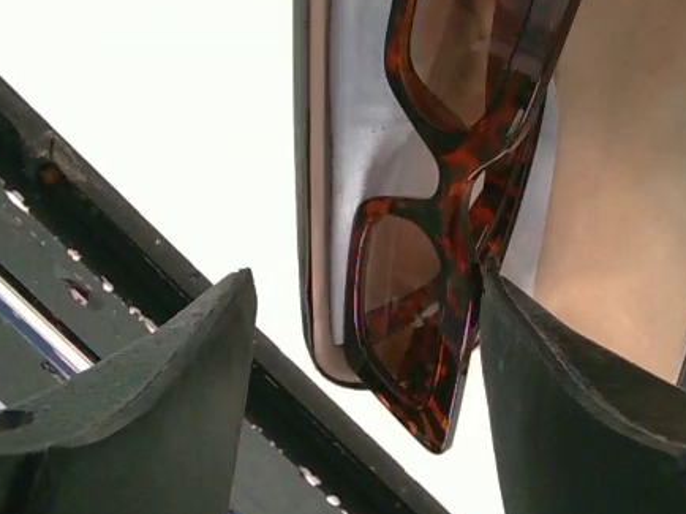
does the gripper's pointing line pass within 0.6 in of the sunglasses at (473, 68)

No.

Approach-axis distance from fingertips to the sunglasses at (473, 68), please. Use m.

Looks like 0.040 m.

